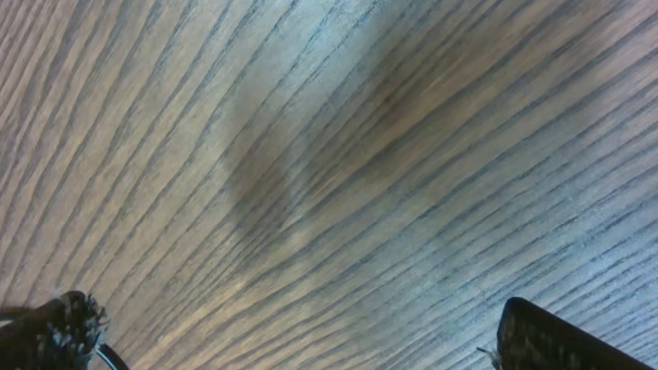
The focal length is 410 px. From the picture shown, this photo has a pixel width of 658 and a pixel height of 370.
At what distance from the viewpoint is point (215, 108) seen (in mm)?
151

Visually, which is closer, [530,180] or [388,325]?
[530,180]

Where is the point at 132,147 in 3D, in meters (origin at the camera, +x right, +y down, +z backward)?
(-0.082, -0.015, -0.164)

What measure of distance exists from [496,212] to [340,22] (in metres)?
0.085

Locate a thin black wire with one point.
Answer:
(112, 368)

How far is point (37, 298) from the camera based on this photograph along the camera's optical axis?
20.6 centimetres

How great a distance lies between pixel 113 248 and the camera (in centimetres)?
18.5

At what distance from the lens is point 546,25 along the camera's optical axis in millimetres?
124

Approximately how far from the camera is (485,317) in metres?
0.163

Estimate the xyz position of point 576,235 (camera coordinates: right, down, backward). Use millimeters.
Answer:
(85, 17, -145)

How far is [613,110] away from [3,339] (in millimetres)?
164

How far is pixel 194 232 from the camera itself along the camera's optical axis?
0.173 meters

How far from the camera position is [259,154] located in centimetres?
15.5

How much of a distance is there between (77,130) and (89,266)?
68 mm

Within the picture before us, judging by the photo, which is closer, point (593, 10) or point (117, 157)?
point (593, 10)

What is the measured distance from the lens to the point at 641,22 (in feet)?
0.392

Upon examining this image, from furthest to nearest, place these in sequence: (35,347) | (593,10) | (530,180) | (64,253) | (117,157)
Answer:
(64,253), (117,157), (530,180), (593,10), (35,347)
